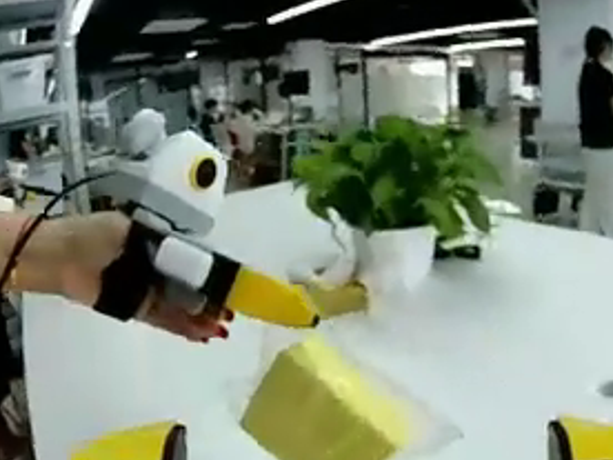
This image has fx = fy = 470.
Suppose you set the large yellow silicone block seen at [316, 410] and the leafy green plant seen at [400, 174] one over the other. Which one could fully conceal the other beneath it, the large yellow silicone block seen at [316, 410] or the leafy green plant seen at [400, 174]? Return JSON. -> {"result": "the leafy green plant"}
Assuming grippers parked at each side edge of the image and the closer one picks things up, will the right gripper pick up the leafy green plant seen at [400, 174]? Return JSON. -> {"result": "yes"}
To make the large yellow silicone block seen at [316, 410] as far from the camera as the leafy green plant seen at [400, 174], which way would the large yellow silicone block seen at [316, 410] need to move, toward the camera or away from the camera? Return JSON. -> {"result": "away from the camera"}
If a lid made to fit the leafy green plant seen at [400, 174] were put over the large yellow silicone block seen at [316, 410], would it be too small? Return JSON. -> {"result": "no"}
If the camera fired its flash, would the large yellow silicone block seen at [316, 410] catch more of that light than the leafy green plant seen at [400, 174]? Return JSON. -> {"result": "yes"}
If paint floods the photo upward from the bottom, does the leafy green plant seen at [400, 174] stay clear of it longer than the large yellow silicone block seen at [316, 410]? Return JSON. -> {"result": "yes"}
